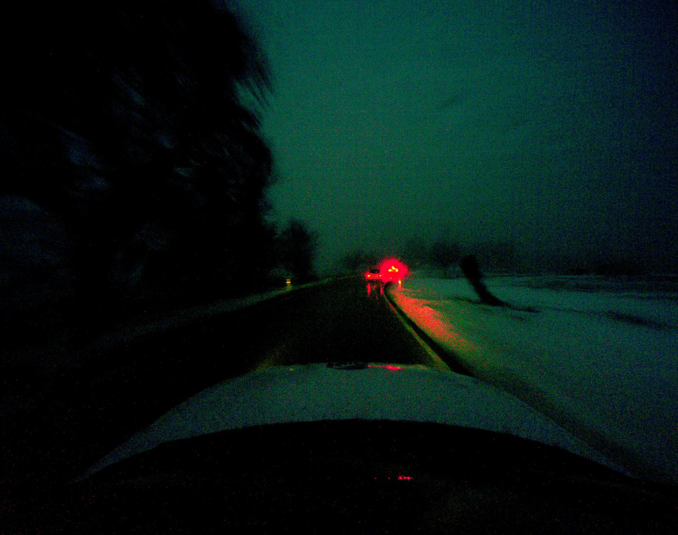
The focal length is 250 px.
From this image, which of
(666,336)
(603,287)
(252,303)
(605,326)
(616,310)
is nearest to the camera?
(666,336)

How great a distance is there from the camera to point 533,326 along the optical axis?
6.32 m

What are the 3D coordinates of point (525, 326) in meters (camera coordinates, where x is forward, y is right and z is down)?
(6.33, 4.54, 1.49)

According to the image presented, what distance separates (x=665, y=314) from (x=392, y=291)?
422 inches

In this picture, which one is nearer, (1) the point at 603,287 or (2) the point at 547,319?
(2) the point at 547,319

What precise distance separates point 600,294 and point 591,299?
280cm

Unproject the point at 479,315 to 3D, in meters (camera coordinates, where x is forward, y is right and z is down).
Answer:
(7.48, 3.98, 1.43)

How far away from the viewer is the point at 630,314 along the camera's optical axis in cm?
764

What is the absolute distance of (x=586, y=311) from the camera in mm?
8202

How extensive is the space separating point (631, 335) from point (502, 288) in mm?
11420

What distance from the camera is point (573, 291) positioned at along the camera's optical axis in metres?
13.6

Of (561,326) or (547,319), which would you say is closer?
(561,326)

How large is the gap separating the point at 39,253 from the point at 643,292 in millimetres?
25294

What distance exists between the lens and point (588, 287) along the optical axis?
48.6 ft

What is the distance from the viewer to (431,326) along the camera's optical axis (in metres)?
6.42

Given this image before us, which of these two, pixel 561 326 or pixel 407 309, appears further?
pixel 407 309

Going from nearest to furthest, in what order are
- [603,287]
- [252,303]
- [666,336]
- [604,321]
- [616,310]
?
[666,336]
[604,321]
[616,310]
[252,303]
[603,287]

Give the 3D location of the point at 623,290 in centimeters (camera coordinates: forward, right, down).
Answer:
(1306, 1442, 126)

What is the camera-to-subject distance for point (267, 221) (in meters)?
11.0

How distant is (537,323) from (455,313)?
1.98 m

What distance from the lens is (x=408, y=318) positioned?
767 cm

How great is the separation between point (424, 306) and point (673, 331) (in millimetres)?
5406

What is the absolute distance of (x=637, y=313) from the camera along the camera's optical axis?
24.9 ft
